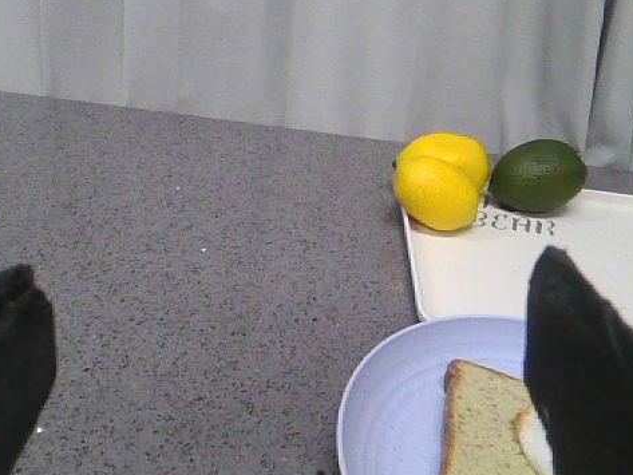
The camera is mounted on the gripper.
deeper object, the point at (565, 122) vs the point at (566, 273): the point at (565, 122)
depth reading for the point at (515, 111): 73 centimeters
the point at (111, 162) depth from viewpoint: 62 centimeters
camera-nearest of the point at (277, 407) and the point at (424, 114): the point at (277, 407)
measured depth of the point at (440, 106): 73 centimeters
